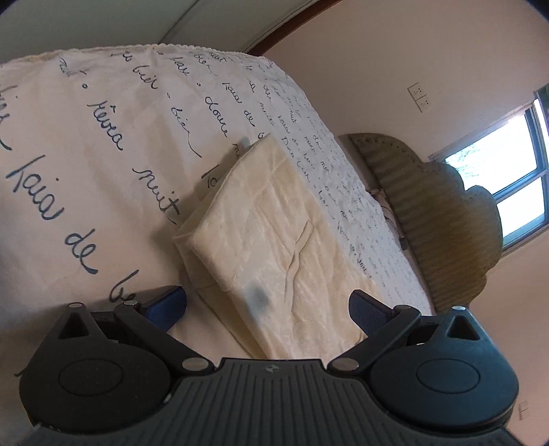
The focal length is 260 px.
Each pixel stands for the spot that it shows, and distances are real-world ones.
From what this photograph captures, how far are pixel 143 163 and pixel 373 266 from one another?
1.661ft

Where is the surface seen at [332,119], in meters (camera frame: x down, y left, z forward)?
(-0.677, -0.374, 1.428)

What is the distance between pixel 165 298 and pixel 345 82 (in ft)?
5.13

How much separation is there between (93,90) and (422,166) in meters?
1.68

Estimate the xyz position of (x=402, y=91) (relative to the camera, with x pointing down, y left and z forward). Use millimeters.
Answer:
(-831, -786, 1212)

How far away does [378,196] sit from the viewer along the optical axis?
145.5 centimetres

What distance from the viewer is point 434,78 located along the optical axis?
110.3 centimetres

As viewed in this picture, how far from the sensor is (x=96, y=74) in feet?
0.44

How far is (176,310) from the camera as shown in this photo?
0.12 meters

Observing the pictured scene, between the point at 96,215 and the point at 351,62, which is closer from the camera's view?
the point at 96,215

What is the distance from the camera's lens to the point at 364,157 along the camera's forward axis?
4.803 feet

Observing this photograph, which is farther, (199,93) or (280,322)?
(199,93)

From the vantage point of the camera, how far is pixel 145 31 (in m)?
0.49

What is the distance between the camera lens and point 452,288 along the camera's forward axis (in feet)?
5.72

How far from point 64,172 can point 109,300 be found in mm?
74

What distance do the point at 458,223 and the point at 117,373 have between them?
6.513 ft

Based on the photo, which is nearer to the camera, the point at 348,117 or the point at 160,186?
the point at 160,186

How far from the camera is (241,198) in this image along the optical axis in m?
0.20

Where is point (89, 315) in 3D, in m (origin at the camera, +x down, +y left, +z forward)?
(0.031, 0.066, 0.072)

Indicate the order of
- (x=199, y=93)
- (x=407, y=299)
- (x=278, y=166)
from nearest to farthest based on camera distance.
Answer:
(x=199, y=93), (x=278, y=166), (x=407, y=299)

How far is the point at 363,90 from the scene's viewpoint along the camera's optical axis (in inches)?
50.42

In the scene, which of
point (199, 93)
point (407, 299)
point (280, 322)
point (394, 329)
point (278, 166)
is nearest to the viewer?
point (394, 329)

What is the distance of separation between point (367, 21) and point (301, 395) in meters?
1.69
